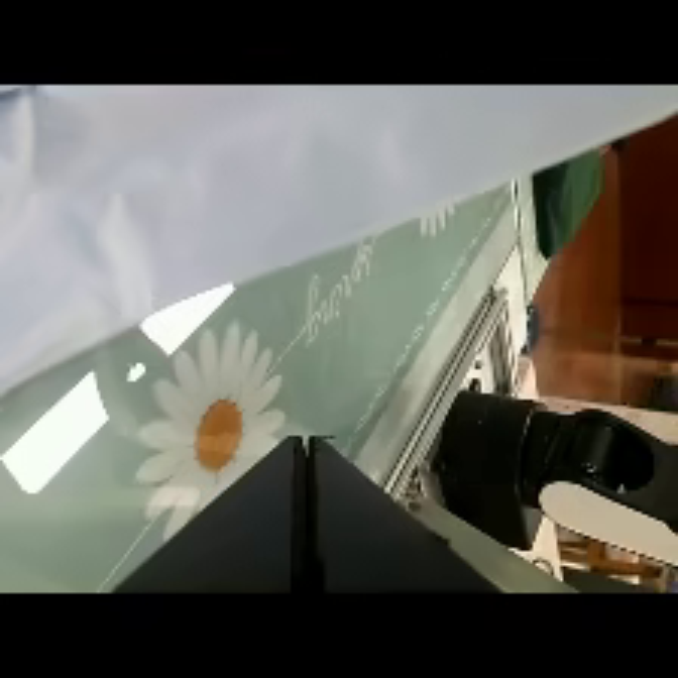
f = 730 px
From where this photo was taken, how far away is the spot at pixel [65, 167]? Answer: 28.9 centimeters
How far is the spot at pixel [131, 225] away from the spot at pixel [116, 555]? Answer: 15.5 centimeters
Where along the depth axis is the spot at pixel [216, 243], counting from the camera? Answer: 36.5 centimeters
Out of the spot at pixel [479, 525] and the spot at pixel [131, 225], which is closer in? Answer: The spot at pixel [131, 225]
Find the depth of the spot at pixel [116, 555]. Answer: 34.4 centimeters
